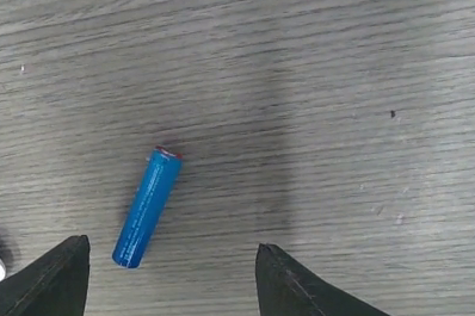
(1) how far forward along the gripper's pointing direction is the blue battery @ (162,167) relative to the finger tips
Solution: about 0.020 metres
